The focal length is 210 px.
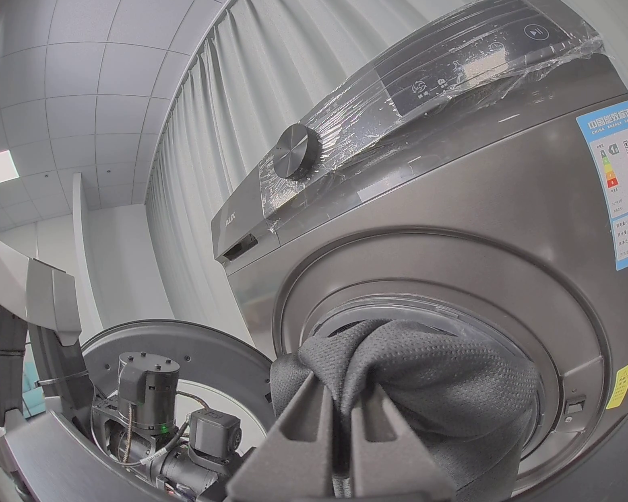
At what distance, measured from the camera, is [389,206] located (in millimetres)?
164

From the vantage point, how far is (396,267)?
0.598 ft

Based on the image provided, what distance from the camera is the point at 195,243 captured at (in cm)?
187.7

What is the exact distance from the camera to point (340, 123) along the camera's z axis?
17.5 cm

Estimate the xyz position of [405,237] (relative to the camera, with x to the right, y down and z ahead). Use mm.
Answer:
(78, -11, 167)

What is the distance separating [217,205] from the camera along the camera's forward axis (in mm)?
1409

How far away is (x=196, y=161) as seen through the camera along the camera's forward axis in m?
1.581

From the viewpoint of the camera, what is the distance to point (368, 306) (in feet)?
0.683

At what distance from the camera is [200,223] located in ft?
5.512

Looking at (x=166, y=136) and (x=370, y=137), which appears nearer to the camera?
(x=370, y=137)

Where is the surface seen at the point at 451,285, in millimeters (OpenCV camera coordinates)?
(115, 30, 152)

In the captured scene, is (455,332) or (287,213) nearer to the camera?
(455,332)

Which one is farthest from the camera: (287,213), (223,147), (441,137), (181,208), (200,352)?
(181,208)

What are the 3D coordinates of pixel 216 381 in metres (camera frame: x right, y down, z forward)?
(-0.153, 0.198, 0.276)

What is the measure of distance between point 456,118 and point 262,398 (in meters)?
0.423

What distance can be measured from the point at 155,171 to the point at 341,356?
417.7 centimetres

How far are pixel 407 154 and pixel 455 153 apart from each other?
3.7cm

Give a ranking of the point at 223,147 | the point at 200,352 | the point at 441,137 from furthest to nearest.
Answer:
1. the point at 223,147
2. the point at 200,352
3. the point at 441,137

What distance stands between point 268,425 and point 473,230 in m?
0.397

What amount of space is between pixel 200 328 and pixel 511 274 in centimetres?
39.0

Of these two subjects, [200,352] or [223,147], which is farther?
[223,147]

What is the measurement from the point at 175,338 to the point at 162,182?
10.641 feet

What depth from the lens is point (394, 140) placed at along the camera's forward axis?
0.143 metres
